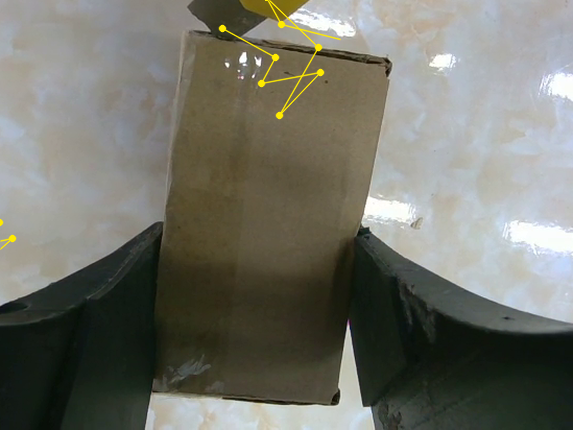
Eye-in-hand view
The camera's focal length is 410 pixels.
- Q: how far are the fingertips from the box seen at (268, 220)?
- 32 millimeters
